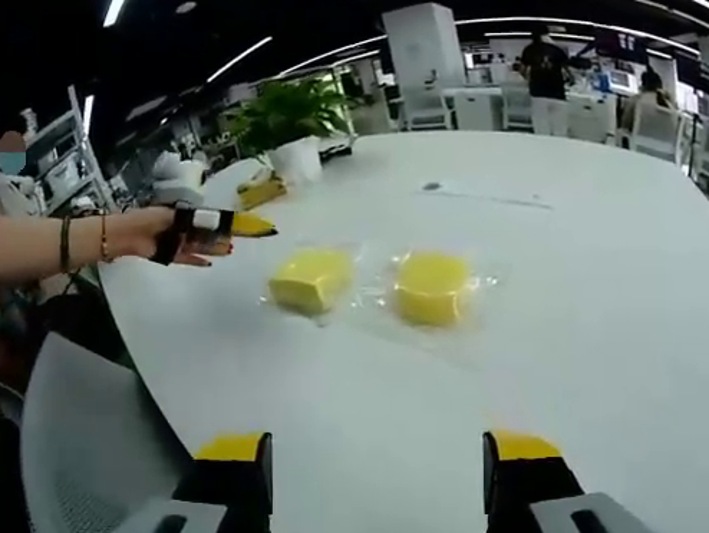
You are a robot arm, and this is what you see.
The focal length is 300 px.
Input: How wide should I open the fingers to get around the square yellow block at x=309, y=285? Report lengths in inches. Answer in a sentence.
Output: That'd be about 3.9 inches.
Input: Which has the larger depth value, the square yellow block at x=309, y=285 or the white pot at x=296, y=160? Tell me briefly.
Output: The white pot, I'd say.
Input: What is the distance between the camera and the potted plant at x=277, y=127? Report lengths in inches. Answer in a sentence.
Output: It's about 26.3 inches away.
